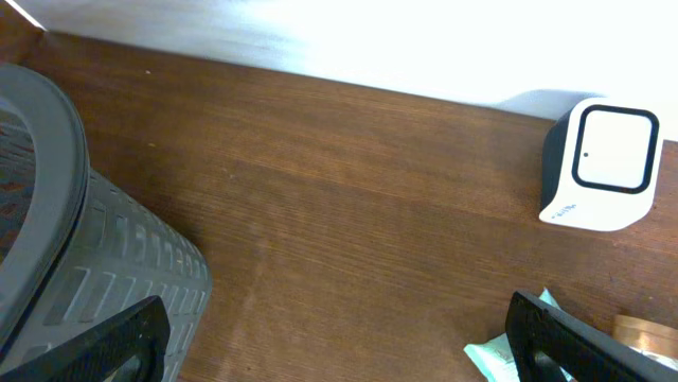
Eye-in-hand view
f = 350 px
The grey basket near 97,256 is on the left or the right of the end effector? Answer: Left.
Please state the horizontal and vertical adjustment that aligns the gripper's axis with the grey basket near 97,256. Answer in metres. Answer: 0.130 metres to the left, 0.040 metres down.
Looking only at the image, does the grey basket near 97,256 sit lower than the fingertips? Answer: No.
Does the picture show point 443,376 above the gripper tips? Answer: No.
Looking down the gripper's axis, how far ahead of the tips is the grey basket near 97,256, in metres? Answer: Roughly 0.079 metres.
